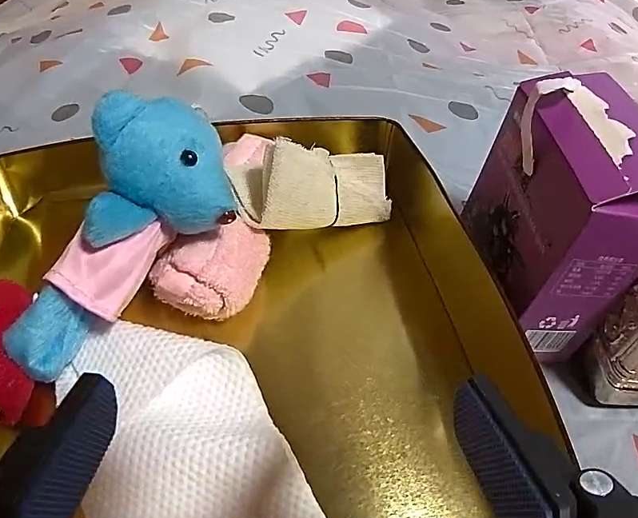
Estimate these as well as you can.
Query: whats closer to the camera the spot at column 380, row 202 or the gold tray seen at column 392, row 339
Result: gold tray seen at column 392, row 339
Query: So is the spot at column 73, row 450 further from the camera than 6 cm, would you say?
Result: Yes.
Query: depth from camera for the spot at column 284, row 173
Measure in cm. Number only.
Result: 24.4
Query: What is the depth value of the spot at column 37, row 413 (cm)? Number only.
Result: 20.8
